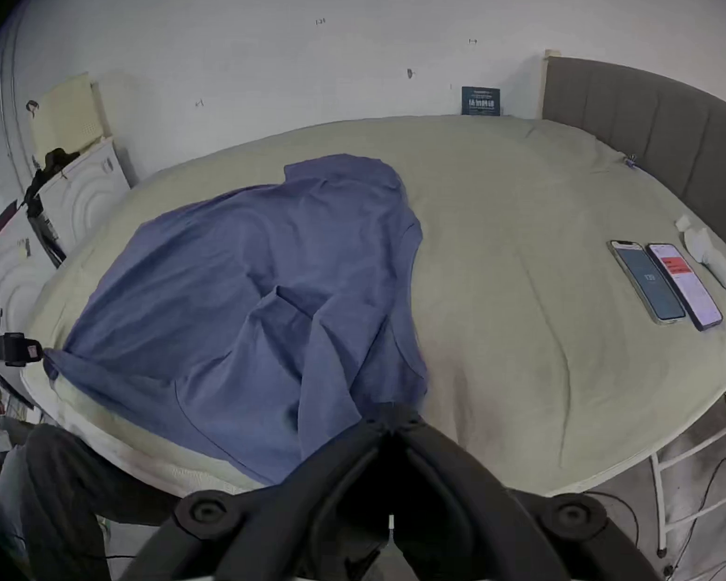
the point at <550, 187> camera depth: 0.364 m
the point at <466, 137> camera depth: 0.597 m
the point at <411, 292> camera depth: 0.257 m
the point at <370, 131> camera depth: 0.738 m
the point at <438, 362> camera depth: 0.206 m
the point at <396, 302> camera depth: 0.248 m
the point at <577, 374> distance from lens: 0.172 m
